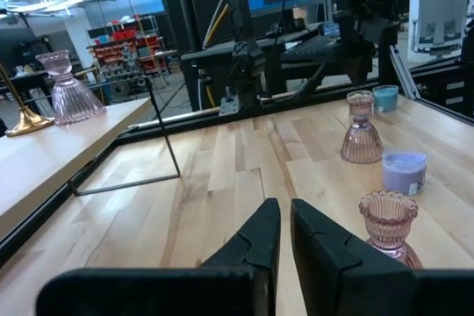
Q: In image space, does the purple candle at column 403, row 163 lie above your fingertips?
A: Yes.
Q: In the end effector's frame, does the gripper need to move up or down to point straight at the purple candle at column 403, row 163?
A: Down.
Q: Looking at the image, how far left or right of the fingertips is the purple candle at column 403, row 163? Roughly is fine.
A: 16 centimeters to the right.
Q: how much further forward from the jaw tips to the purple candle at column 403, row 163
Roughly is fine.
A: 22 centimeters.
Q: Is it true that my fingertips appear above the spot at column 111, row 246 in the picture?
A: Yes.
